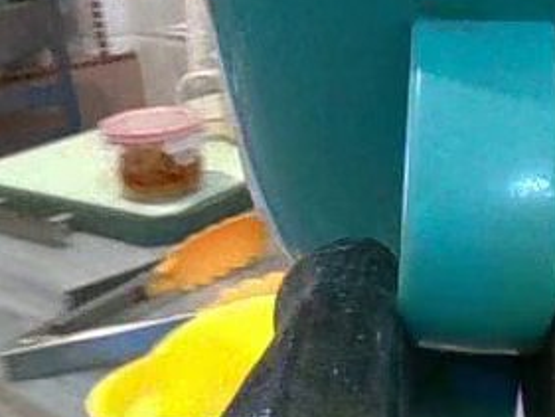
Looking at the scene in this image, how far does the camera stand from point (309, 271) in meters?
0.085

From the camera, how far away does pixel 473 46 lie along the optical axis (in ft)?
0.265

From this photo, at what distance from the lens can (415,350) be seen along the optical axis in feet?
0.272

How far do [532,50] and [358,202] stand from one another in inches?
1.50

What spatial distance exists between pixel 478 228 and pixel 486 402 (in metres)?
0.024

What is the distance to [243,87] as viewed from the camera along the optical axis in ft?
0.381

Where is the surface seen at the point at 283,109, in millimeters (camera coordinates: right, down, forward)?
(1, -13, 109)

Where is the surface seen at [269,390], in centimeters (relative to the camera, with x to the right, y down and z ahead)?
(0.0, 1.5, 6.7)

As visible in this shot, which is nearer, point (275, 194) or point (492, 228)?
point (492, 228)

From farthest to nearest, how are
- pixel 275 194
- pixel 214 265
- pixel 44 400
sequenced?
pixel 214 265 > pixel 44 400 > pixel 275 194

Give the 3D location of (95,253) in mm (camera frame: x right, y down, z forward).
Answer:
(-130, 32, 605)

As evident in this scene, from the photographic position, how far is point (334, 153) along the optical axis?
0.351 ft

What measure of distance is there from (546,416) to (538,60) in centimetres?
3.5

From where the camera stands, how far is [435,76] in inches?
3.15

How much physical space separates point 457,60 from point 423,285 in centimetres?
2.4

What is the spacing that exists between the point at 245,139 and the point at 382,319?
0.198 ft

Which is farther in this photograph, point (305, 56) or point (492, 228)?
point (305, 56)

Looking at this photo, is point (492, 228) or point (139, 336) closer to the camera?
point (492, 228)

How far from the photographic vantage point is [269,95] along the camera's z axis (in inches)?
4.31

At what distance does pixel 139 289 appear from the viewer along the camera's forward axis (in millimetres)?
502

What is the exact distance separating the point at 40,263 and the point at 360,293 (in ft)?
1.794

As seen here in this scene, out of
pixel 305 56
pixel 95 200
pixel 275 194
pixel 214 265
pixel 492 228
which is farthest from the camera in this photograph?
pixel 95 200

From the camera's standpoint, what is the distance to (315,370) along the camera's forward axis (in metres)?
0.068
